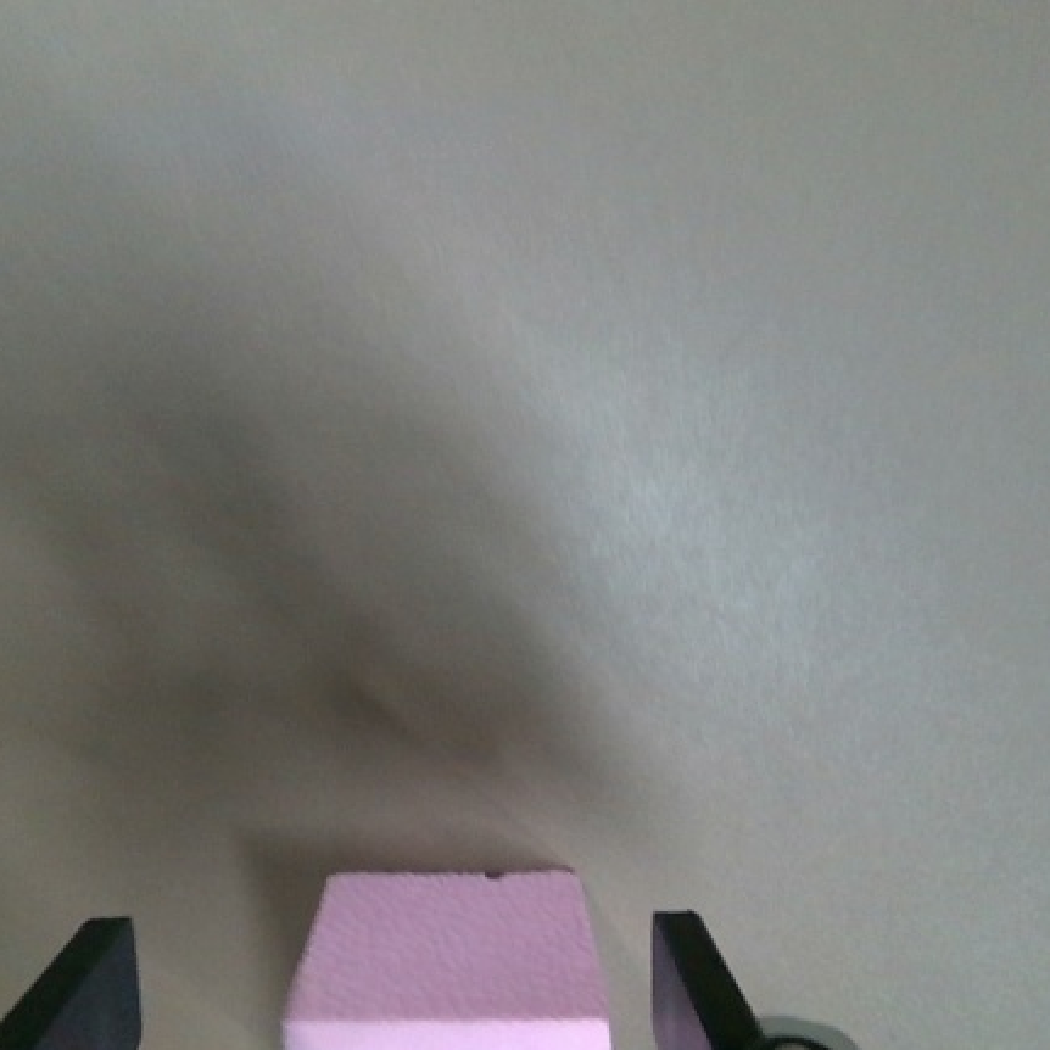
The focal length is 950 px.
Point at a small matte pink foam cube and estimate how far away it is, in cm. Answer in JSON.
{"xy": [444, 1021], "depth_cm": 16.4}
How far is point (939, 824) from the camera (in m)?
0.22
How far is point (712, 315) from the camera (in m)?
0.20
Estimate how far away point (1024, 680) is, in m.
0.21
